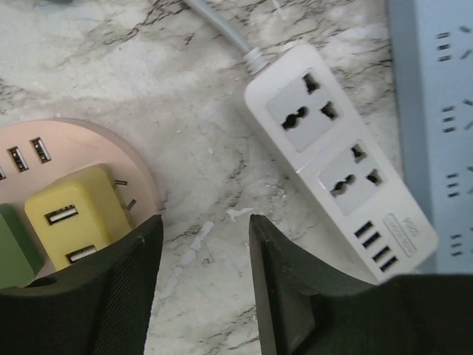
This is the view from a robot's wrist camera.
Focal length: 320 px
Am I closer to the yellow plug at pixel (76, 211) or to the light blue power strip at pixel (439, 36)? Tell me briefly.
Looks like the yellow plug.
